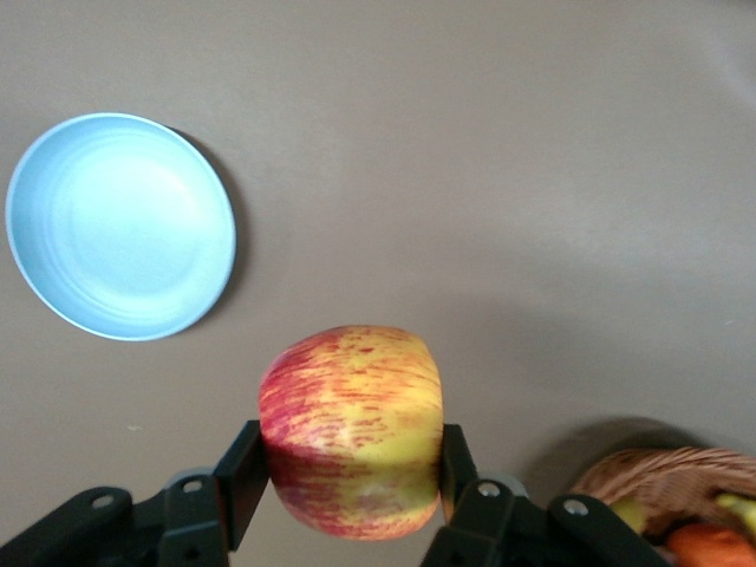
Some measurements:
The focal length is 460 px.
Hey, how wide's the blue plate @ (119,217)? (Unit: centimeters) The true width of the blue plate @ (119,217) is 19.6cm.
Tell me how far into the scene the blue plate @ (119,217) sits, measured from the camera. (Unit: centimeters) The distance between the lens and the blue plate @ (119,217) is 41.0cm.
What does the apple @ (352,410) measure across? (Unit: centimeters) The real width of the apple @ (352,410) is roughly 5.5cm.
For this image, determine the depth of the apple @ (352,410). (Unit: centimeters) Measured from the camera, the apple @ (352,410) is 12.6cm away.
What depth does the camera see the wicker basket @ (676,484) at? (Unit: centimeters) The z-distance from the camera to the wicker basket @ (676,484) is 42.9cm.
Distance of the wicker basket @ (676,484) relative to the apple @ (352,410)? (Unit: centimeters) Between the apple @ (352,410) and the wicker basket @ (676,484), the distance is 44.5cm.
